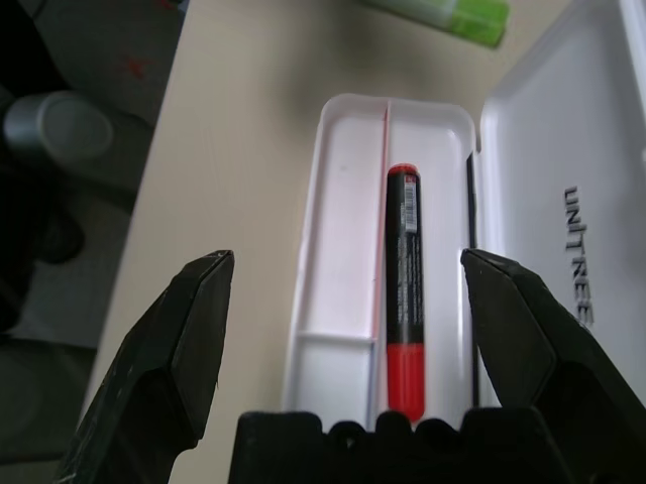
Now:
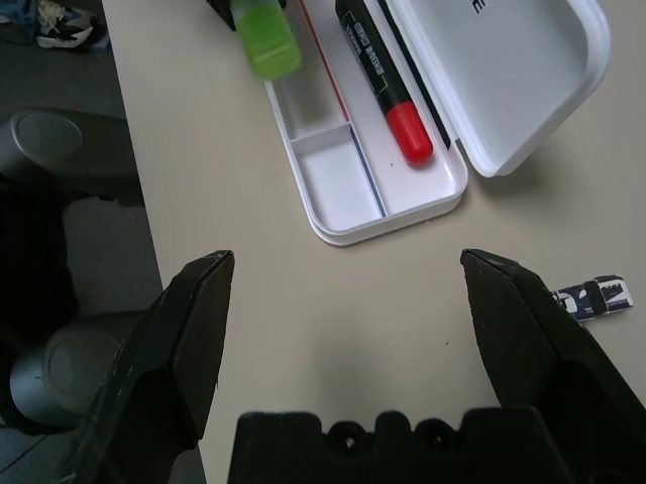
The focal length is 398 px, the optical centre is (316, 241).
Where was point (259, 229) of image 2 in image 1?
[221, 407]
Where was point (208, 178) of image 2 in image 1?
hidden
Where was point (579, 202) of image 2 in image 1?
out of view
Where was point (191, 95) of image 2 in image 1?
[217, 199]
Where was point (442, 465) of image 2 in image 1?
on the gripper
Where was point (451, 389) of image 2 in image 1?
out of view
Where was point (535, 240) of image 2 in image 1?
out of view
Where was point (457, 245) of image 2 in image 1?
out of view
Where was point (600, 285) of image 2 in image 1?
out of view
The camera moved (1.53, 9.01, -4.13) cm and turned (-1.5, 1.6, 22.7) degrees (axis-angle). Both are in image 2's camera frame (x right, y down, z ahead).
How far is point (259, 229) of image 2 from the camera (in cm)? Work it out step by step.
Same point in image 1: (221, 407)
Lens distortion: small
With the camera's turn undone = (221, 407) rotated by (1.5, -1.6, -22.7) degrees = (280, 422)
Shift in y = 422 − 229 = 193 px
Pixels from centre = 422 − 241 = 181 px
Depth = (focal length × move down − pixels from centre × move ahead) / shift = (398 × 9.01 − 181 × (-4.13)) / 193 = (3585.98 − (-747.53)) / 193 = 4333.51 / 193 = 22.5 cm
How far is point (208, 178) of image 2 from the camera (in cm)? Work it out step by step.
Same point in image 1: hidden, so can't triangulate
Depth ≈ 23.5 cm
